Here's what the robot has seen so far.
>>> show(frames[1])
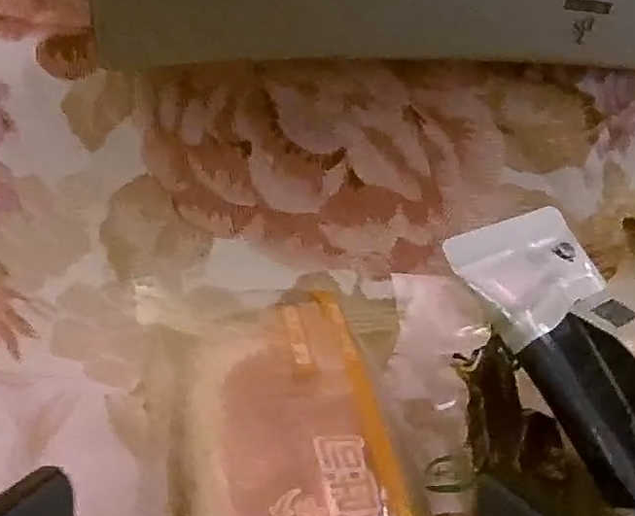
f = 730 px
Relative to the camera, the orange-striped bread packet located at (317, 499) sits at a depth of 0.136 m.
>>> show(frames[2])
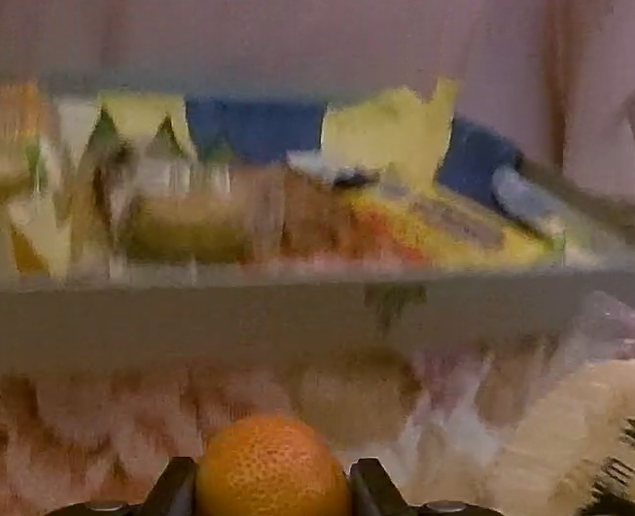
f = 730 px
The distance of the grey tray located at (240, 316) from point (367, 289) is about 0.043 m.
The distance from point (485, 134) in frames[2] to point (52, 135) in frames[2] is 0.290 m.
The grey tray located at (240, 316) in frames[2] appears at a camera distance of 0.224 m.
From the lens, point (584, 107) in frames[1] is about 0.314 m away.
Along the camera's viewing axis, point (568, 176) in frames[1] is 0.317 m out.
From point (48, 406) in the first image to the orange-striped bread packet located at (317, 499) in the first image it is 0.108 m.
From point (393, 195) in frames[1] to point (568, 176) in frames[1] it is 0.087 m.
